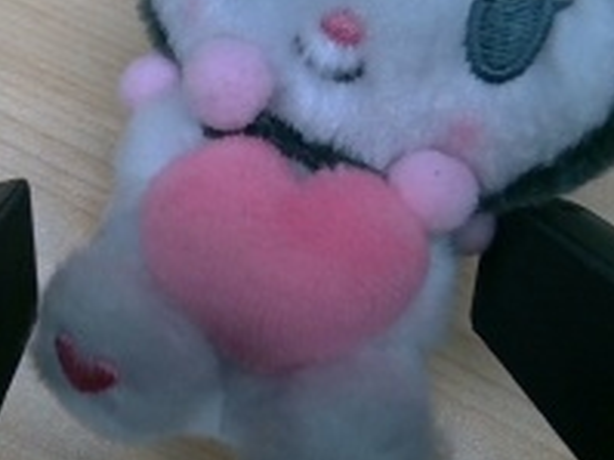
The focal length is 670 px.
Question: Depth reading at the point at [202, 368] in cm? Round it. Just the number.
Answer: 8

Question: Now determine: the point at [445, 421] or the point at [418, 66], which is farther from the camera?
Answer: point at [445, 421]

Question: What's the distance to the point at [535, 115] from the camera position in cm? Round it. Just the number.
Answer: 8

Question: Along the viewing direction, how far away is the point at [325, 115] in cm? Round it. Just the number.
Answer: 8

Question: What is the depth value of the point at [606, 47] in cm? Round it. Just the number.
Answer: 8

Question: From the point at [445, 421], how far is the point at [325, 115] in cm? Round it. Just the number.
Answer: 7

